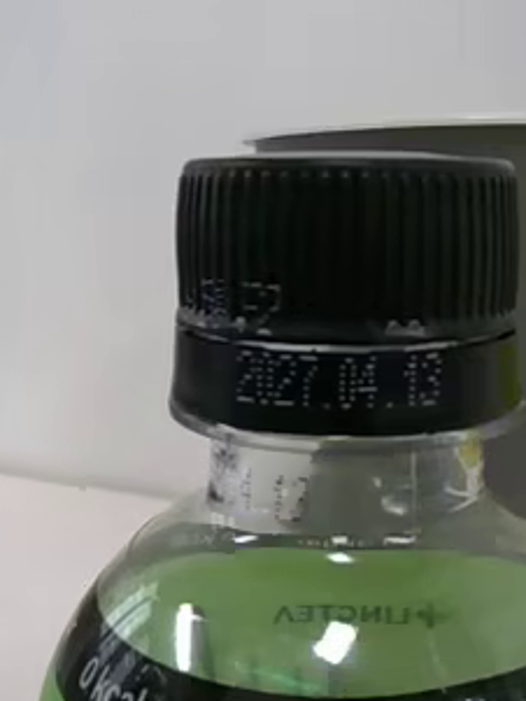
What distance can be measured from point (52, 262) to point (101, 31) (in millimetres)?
146

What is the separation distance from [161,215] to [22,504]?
0.215 metres

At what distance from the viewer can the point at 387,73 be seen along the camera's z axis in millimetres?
488

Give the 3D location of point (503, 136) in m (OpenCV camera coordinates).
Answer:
(0.076, -0.067, 0.289)

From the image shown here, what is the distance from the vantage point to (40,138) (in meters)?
0.593

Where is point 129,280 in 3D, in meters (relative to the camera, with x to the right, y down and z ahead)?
(-0.083, -0.043, 0.589)

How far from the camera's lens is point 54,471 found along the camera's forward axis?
2.160ft

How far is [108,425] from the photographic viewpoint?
0.627 meters

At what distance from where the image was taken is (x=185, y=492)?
0.617 m

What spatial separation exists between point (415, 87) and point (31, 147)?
9.89 inches

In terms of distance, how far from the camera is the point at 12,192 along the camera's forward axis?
0.613 meters

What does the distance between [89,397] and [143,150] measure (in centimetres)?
16.9

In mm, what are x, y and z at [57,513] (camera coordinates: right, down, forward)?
(-132, 106, 596)

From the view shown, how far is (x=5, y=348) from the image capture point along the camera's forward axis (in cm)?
64.8

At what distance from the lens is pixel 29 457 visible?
2.181 feet

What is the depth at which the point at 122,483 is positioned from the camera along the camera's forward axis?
640mm

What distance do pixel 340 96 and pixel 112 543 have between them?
11.25 inches
